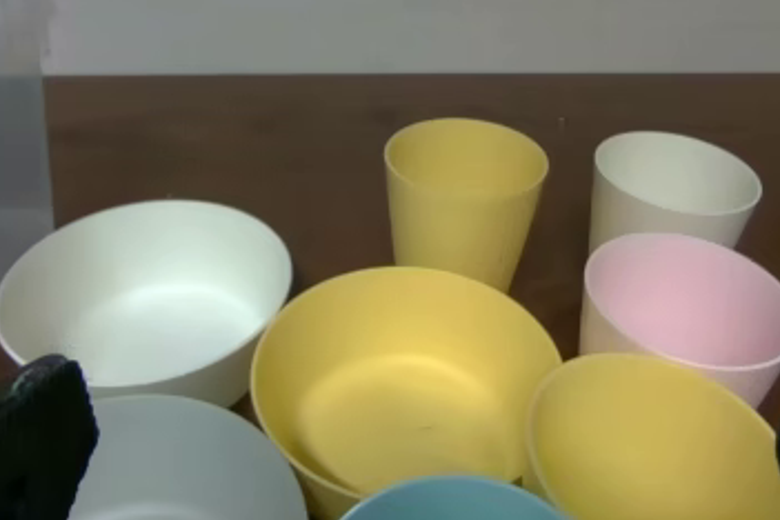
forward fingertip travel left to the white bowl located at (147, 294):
22.4 centimetres
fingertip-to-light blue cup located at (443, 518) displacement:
Right 0.5 centimetres, down 9.7 centimetres, forward 6.4 centimetres
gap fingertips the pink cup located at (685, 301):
24.1 centimetres
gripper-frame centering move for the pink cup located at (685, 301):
Right 11.0 centimetres, down 11.0 centimetres
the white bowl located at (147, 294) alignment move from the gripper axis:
Left 13.8 centimetres, down 13.6 centimetres
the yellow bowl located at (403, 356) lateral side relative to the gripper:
Left
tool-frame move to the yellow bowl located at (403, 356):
Left 1.1 centimetres, down 15.0 centimetres, forward 19.5 centimetres
